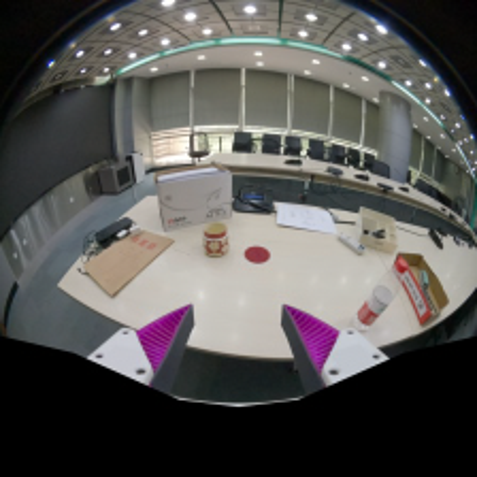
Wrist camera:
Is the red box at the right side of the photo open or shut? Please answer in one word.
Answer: Open
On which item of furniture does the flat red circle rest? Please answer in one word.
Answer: Table
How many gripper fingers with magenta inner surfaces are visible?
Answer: There are two gripper fingers with magenta inner surfaces.
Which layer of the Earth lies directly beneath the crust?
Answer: The mantle
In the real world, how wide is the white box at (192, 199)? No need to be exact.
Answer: 22 centimeters
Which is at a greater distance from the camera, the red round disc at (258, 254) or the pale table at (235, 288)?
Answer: the red round disc
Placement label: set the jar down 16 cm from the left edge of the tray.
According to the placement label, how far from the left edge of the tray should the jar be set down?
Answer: The jar should be set down 16 cm from the left edge of the tray.
